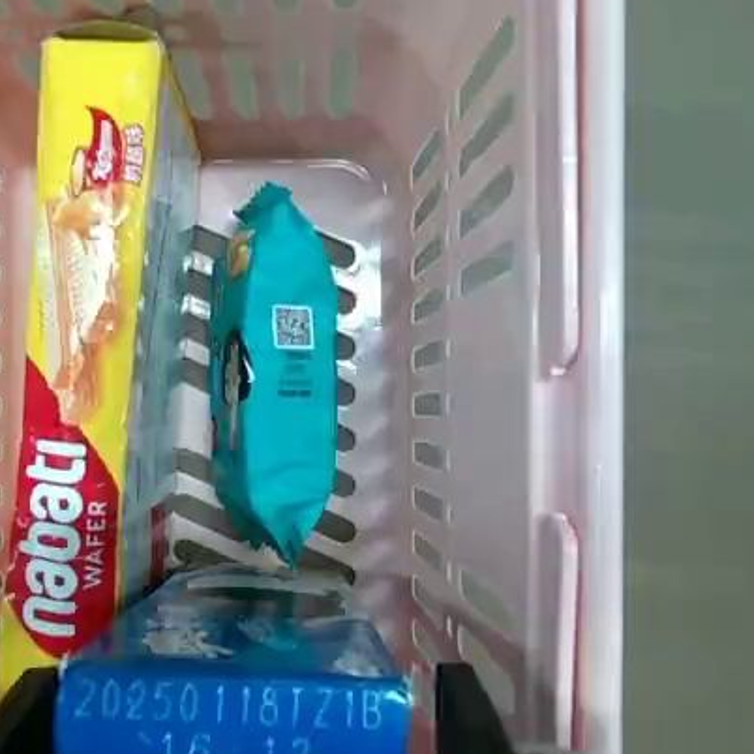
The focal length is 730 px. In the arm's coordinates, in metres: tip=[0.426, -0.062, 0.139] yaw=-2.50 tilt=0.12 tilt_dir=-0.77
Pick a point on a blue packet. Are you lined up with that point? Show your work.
Blue packet: pixel (233, 751)
Going straight down, the gripper lands at: (255, 677)
Offset right in the image ≈ 0.000 m
Offset up in the image ≈ 0.001 m
Image right, in the arm's axes = (cos(yaw), sin(yaw)) = (cos(-2.50), sin(-2.50)) = (-0.801, -0.598)
Image up, in the arm's axes = (-sin(yaw), cos(yaw)) = (0.598, -0.801)
Move = offset right × image right + offset up × image up = 0.000 × (-0.801, -0.598) + 0.001 × (0.598, -0.801) = (0.001, -0.001) m
New position = tip + move = (0.426, -0.062) + (0.001, -0.001) = (0.427, -0.063) m
Distance to move = √(0.001² + (-0.001)²) = 0.001 m
Lined up (within 0.02 m)? 0.001 < 0.02, so yes
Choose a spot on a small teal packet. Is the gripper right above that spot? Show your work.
Small teal packet: pixel (274, 391)
Going straight down, the gripper lands at: (255, 677)
Offset right in the image ≈ 0.000 m
Offset up in the image ≈ 0.066 m
Image right, in the arm's axes = (cos(yaw), sin(yaw)) = (cos(-2.50), sin(-2.50)) = (-0.801, -0.598)
Image up, in the arm's axes = (-sin(yaw), cos(yaw)) = (0.598, -0.801)
Move = offset right × image right + offset up × image up = 0.000 × (-0.801, -0.598) + 0.066 × (0.598, -0.801) = (0.039, -0.053) m
New position = tip + move = (0.426, -0.062) + (0.039, -0.053) = (0.465, -0.115) m
Distance to move = √(0.039² + (-0.053)²) = 0.066 m
Lined up (within 0.02 m)? 0.066 ≥ 0.02, so no
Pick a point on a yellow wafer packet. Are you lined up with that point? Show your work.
Yellow wafer packet: pixel (94, 346)
Going straight down, the gripper lands at: (255, 677)
Offset right in the image ≈ -0.045 m
Offset up in the image ≈ 0.076 m
Image right, in the arm's axes = (cos(yaw), sin(yaw)) = (cos(-2.50), sin(-2.50)) = (-0.801, -0.598)
Image up, in the arm's axes = (-sin(yaw), cos(yaw)) = (0.598, -0.801)
Move = offset right × image right + offset up × image up = -0.045 × (-0.801, -0.598) + 0.076 × (0.598, -0.801) = (0.081, -0.034) m
New position = tip + move = (0.426, -0.062) + (0.081, -0.034) = (0.507, -0.096) m
Distance to move = √(0.081² + (-0.034)²) = 0.088 m
Lined up (within 0.02 m)? 0.088 ≥ 0.02, so no
